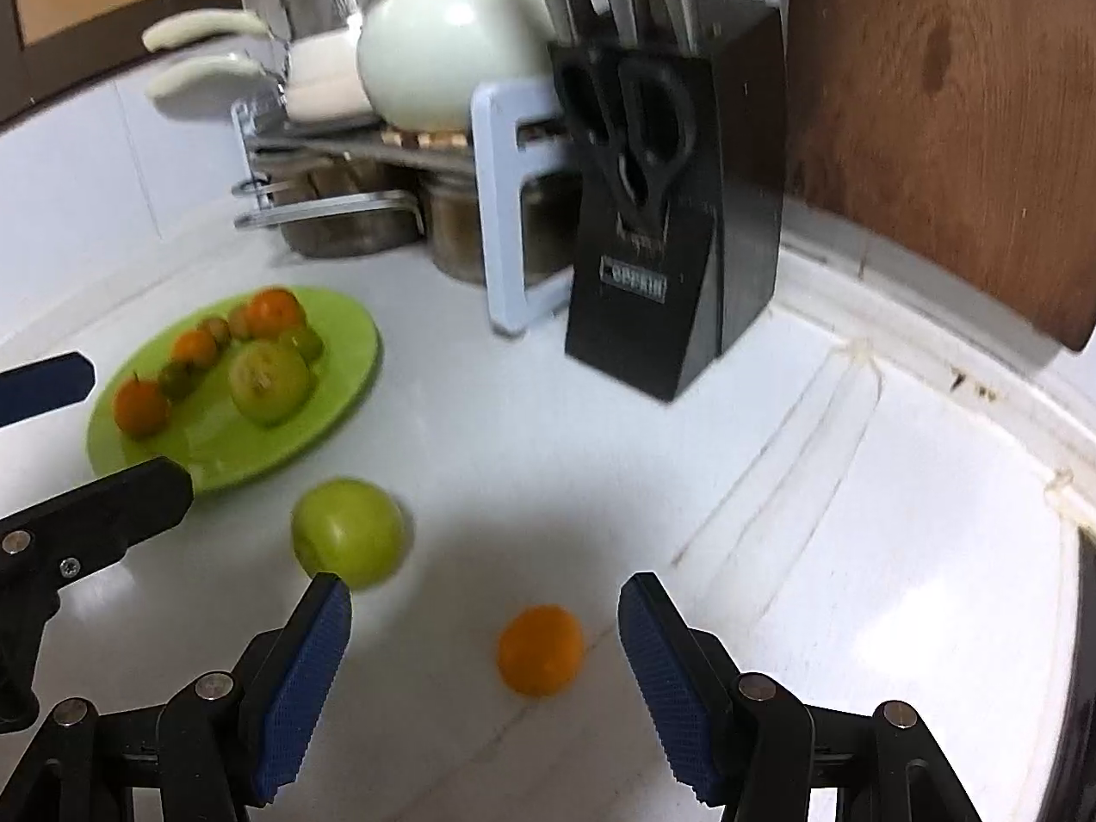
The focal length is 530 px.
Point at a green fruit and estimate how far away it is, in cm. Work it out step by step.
Pixel: (345, 523)
Edge pixels: (292, 534), (405, 534)
Size in the image = 405 − 292 = 113 px
Actual size ≈ 4.7 cm
Depth = focal length × actual size ÷ size in the image = 530 × 4.7 ÷ 113 = 22.0 cm
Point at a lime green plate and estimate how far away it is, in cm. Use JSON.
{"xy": [207, 438], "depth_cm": 30.2}
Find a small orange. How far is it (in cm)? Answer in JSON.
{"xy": [541, 648], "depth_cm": 17.7}
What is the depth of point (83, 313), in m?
0.450
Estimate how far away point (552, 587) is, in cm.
22.3
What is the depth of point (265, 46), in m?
0.435
